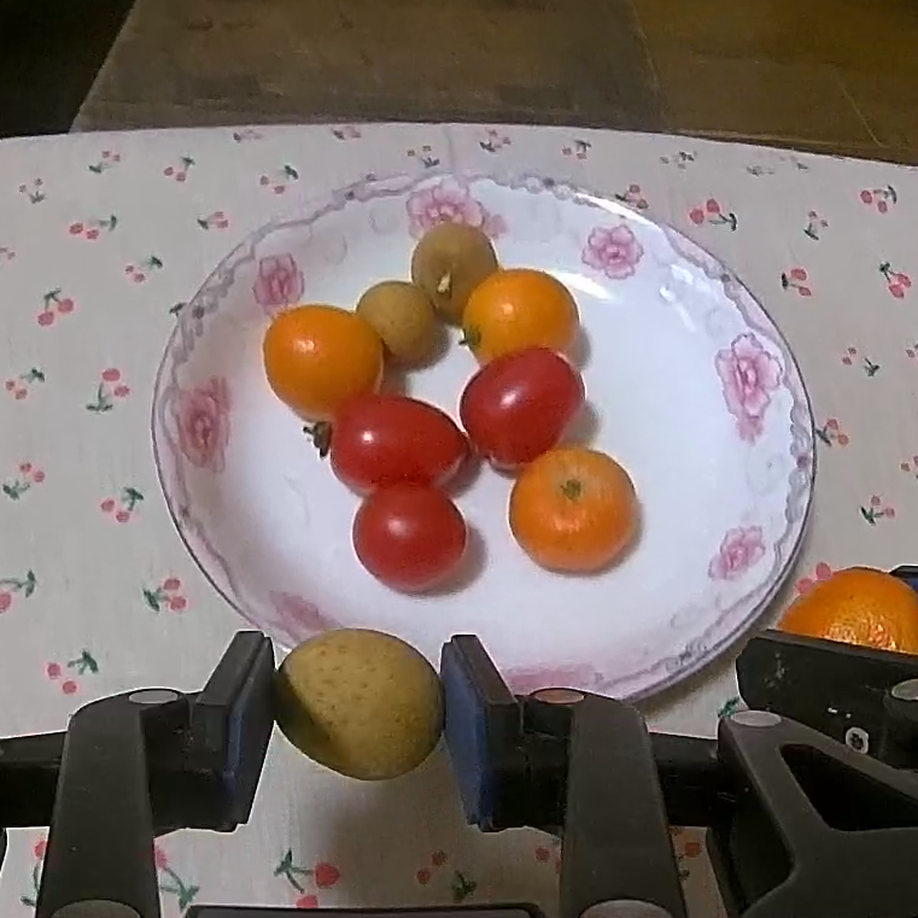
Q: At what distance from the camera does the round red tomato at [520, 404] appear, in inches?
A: About 10 inches
